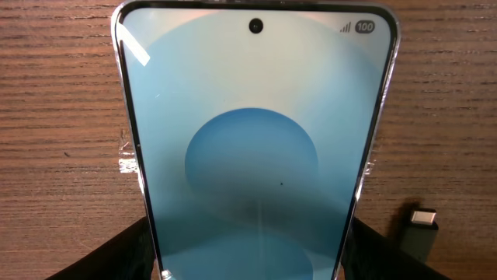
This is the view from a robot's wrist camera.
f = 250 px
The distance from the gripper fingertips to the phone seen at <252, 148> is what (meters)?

0.039

